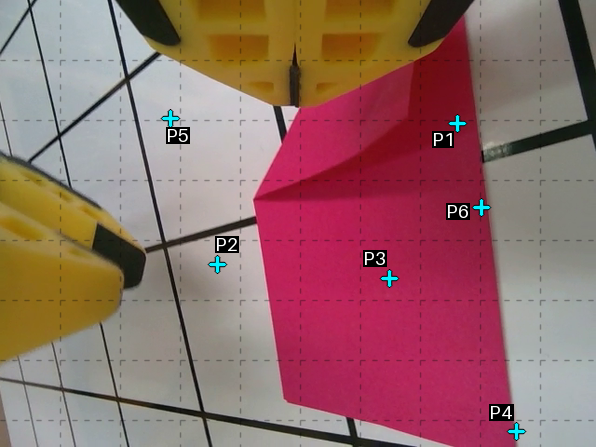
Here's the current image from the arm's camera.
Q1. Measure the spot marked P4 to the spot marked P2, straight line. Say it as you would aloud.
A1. Fourteen centimetres.

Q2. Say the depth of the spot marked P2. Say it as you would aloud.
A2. Nineteen centimetres.

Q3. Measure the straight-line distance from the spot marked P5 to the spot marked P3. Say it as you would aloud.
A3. Fourteen centimetres.

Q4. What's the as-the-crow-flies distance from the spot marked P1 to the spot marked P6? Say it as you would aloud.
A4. Three centimetres.

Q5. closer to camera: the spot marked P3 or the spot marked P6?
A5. The spot marked P6.

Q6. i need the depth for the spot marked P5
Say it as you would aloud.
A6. Twenty centimetres.

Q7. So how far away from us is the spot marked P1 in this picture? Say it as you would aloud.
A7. Twelve centimetres.

